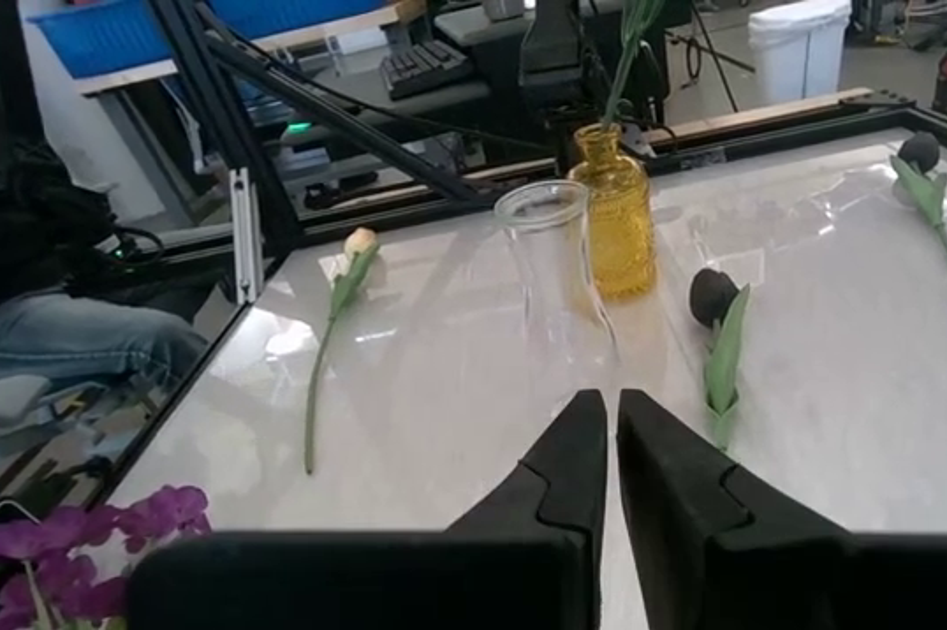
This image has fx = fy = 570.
How far away along the pointing direction is the yellow vase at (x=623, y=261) from the gripper fingertips? Measure in inches.
Answer:
13.1 inches
to reach the yellow vase do the jaws go right? (Y/N)
Answer:
Y
How far the fingers are from the dark bud at (x=713, y=293)? Measure in inches.
Answer:
11.6 inches
